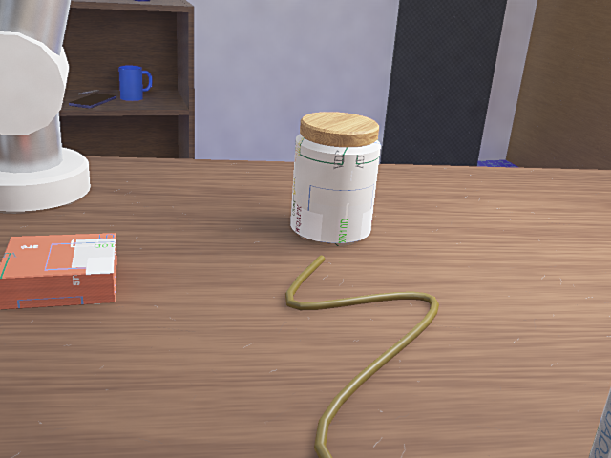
Which lies at the greater depth: the box located at (57, 271) or the jar located at (334, 177)?
=> My answer is the jar.
Distance from camera: which is greater, the spot at (423, 416) or the spot at (88, 279)?
=> The spot at (88, 279) is the more distant one.
Measure the spot at (534, 178) to the jar located at (334, 177), straight line. (in millimetres) Roughly is fine.
=> roughly 389 millimeters
From the camera, how far is the spot at (63, 253) in millimetres? Roughly is fine.
=> Approximately 519 millimeters.
Estimate how far from the lens the spot at (301, 165) is. (in millimetres) Roughly is fine.
=> About 609 millimeters from the camera.
Work out how far the spot at (534, 178) is from the camera's viewpoint. (in millimetres) Roughly is fine.
=> It's about 864 millimeters away.
1100 millimeters — is the spot at (389, 296) closer than that to the camera?
=> Yep.
